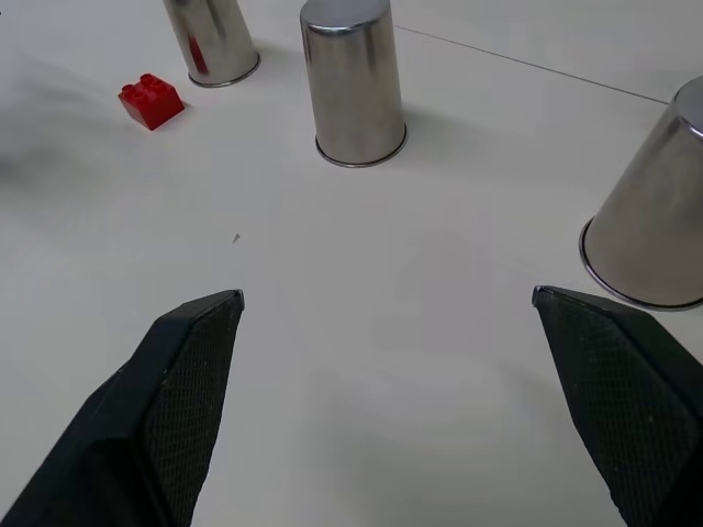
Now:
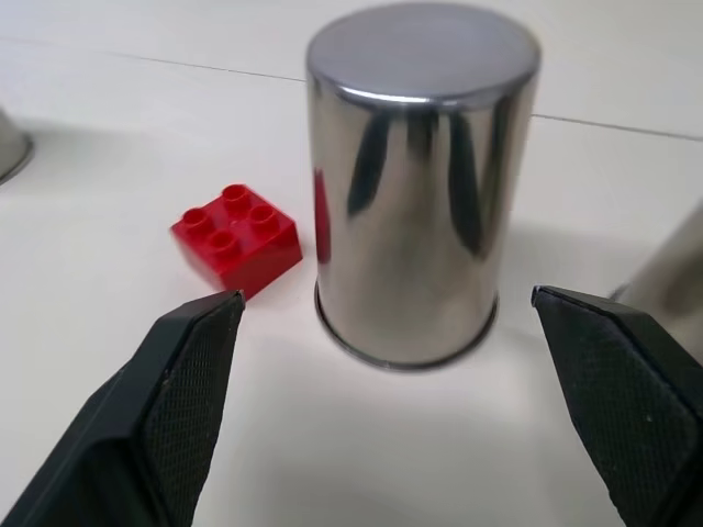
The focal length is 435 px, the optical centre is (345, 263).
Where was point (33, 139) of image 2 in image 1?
[258, 53]
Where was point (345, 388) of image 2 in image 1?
[421, 221]
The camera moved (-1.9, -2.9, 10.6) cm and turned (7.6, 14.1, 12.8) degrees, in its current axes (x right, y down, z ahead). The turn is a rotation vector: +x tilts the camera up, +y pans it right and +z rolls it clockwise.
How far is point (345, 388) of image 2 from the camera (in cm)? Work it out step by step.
In image 1: (421, 221)
Lens distortion: small
With the camera's turn undone = (421, 221) rotated by (-7.6, -14.1, -12.8) degrees = (309, 275)
Disparity in y = 275 - 388 = -113 px
Pixels from centre = 275 - 263 = 12 px
Depth = (focal length * move down - pixels from centre * move ahead) / disparity = (435 * (-2.9) - 12 * 10.6) / (-113) = (-1261.5 - 127.2) / (-113) = -1388.7 / (-113) = 12.3 cm
